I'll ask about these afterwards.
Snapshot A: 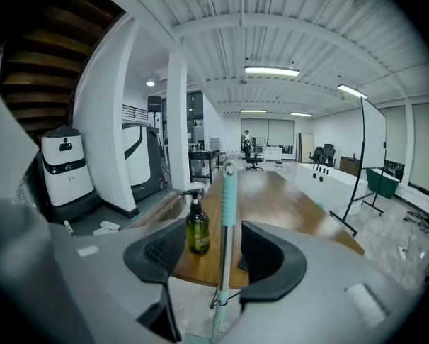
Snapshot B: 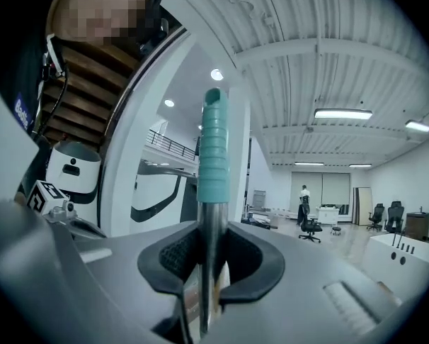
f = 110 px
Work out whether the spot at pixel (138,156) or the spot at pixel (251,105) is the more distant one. The spot at pixel (251,105).
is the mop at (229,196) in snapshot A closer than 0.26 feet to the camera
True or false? False.
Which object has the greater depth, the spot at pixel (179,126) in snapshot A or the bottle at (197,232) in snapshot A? The spot at pixel (179,126) in snapshot A.
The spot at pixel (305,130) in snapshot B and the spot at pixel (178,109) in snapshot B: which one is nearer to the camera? The spot at pixel (305,130) in snapshot B.
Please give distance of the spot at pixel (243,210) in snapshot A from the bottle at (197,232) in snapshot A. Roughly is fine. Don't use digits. One foot.
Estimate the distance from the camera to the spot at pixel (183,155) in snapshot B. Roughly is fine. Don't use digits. Twenty-five feet.
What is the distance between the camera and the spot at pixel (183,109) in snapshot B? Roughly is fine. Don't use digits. Nineteen feet.
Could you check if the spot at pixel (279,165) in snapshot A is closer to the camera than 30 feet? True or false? True.
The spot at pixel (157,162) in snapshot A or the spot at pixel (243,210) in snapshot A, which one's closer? The spot at pixel (243,210) in snapshot A.
